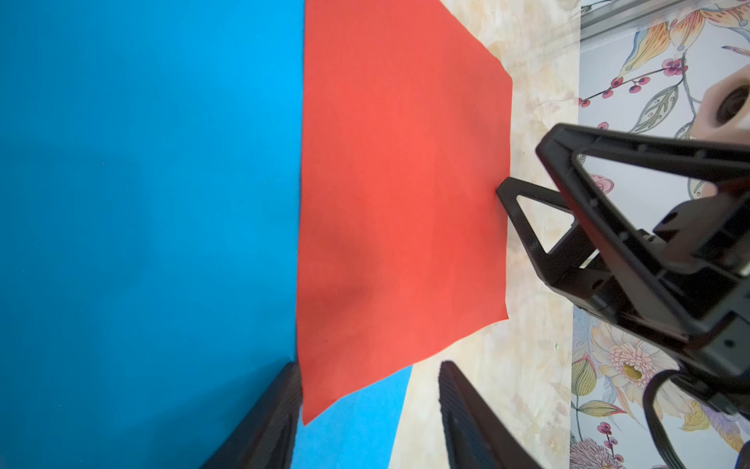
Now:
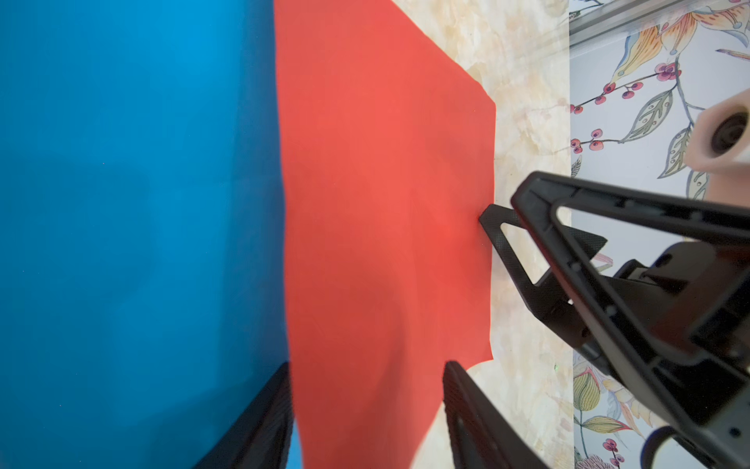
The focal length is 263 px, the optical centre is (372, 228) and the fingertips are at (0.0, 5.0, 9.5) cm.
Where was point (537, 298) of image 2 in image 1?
[548, 266]
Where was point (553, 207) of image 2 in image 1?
[574, 153]
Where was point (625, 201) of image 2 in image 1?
[638, 145]
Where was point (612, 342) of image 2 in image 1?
[623, 262]
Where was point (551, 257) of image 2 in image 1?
[570, 195]
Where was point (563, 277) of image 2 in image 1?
[581, 212]
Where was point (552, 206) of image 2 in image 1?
[573, 152]
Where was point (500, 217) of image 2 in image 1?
[516, 188]
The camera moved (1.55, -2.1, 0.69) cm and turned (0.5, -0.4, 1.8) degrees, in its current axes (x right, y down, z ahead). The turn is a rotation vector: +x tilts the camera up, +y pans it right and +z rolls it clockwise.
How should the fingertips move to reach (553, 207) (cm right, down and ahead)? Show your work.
Same point in image 1: (574, 153)
Lens distortion: small
Corrected for the turn = (574, 153) rotated by (-0.5, 0.4, -1.8) degrees = (574, 149)
Parallax in y = 149 - 207 = -58 px
Pixels from centre = 149 - 228 = -79 px
Depth = (focal length * move down - pixels from centre * move ahead) / parallax = (263 * (-2.1) - (-79) * 0.69) / (-58) = (-552.3 - (-54.51)) / (-58) = -497.79 / (-58) = 8.6 cm
Right of the camera = (x - centre x) * depth / focal length = (553 - 372) * 8.6 / 263 = 5.9 cm
Down from the camera = (y - centre y) * depth / focal length = (207 - 228) * 8.6 / 263 = -0.7 cm
From the fingertips = (right, down, depth) - fingertips = (5.9, -0.7, 8.6) - (0.0, 5.0, 9.5) = (5.9, -5.7, -0.9) cm
Between the fingers? no
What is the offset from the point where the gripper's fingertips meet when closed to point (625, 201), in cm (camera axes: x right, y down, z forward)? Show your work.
Same point in image 1: (638, 145)
Lens distortion: small
Corrected for the turn = (638, 145) rotated by (-0.5, 0.4, -1.8) degrees = (638, 139)
Parallax in y = 139 - 201 = -62 px
Pixels from centre = 139 - 228 = -89 px
Depth = (focal length * move down - pixels from centre * move ahead) / parallax = (263 * (-2.1) - (-89) * 0.69) / (-62) = (-552.3 - (-61.41)) / (-62) = -490.89 / (-62) = 7.9 cm
Right of the camera = (x - centre x) * depth / focal length = (625 - 372) * 7.9 / 263 = 7.6 cm
Down from the camera = (y - centre y) * depth / focal length = (201 - 228) * 7.9 / 263 = -0.8 cm
From the fingertips = (right, down, depth) - fingertips = (7.6, -0.8, 7.9) - (0.0, 5.0, 9.5) = (7.6, -5.8, -1.6) cm
Between the fingers? no
